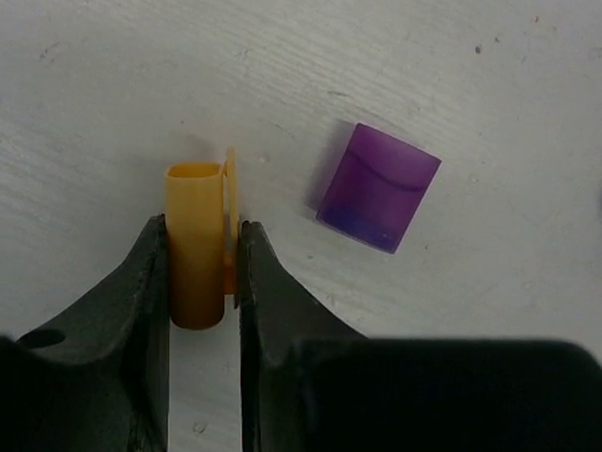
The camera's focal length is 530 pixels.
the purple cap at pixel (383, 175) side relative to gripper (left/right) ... right
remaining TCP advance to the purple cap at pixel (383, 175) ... 0.4 in
